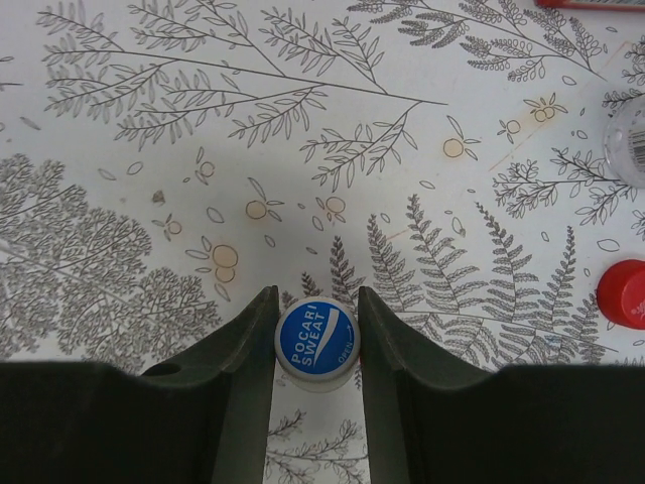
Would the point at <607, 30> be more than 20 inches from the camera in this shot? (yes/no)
no

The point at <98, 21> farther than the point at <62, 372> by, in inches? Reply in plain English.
The point at <98, 21> is farther from the camera than the point at <62, 372> by 4.9 inches.

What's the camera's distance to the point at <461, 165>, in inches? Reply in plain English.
From the viewpoint of this photo, the point at <461, 165> is 6.7 inches away.

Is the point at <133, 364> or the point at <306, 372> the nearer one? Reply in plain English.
Between the point at <133, 364> and the point at <306, 372>, the lens is nearest to the point at <306, 372>.

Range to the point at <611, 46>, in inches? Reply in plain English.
Looking through the camera, the point at <611, 46> is about 6.6 inches away.

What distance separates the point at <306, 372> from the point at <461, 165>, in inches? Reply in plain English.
Measured in 3D, the distance from the point at <306, 372> to the point at <461, 165> is 4.3 inches.

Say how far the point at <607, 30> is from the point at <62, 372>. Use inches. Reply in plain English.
The distance from the point at <607, 30> to the point at <62, 372> is 8.7 inches.

